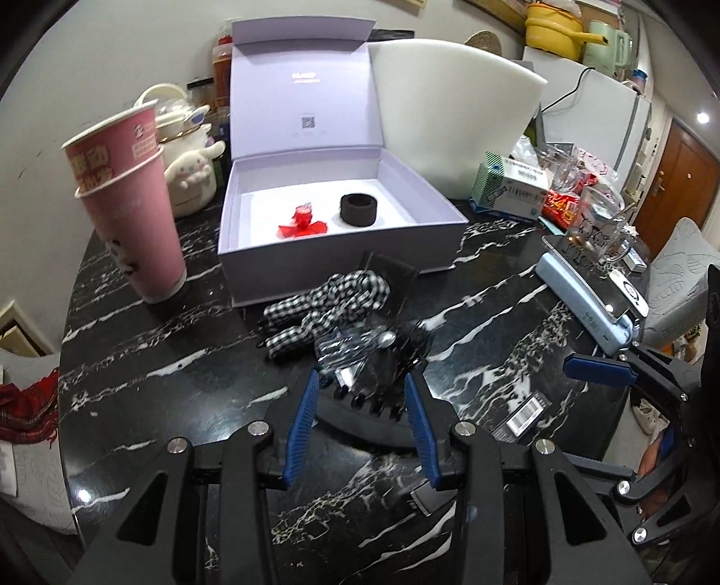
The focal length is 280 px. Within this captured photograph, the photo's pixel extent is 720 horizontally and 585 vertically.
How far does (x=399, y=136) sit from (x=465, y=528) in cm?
43.4

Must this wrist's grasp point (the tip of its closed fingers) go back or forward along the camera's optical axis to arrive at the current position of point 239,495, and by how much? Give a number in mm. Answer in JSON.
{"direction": "back", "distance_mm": 80}

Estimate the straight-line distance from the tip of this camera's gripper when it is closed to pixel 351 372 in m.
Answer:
0.047

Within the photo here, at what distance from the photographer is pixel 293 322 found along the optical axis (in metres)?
0.203

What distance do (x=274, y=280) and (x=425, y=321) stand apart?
131 mm

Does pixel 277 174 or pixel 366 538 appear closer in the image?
pixel 366 538

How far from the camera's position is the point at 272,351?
18.0 cm

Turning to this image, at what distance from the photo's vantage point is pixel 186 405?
0.162 meters

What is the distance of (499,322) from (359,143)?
1.028 ft

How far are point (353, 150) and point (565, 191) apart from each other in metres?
0.516

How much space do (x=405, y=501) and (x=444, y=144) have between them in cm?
41.5

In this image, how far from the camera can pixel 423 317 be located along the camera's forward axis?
0.768 ft

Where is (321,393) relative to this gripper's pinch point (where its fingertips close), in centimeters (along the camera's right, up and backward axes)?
(-2.2, -1.9, -3.1)

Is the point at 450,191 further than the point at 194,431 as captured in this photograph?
Yes

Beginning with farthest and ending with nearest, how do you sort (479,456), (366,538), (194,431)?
(194,431)
(366,538)
(479,456)

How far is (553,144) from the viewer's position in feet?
1.805

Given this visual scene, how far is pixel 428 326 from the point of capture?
22.9 cm

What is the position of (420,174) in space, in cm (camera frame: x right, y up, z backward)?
(9.3, 19.3, -37.1)

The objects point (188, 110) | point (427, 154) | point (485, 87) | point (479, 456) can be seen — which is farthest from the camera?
point (427, 154)

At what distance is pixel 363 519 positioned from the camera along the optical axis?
12.7 cm

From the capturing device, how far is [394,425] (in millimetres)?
154

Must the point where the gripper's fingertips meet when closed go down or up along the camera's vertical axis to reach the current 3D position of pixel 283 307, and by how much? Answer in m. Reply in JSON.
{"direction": "up", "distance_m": 0.033}

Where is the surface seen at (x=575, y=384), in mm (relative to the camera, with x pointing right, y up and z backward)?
(205, -75, -193)

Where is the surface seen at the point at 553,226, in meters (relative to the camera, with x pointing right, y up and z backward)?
(0.350, 0.141, -0.392)

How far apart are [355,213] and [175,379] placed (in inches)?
9.58

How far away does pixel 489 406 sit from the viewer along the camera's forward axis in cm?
18.1
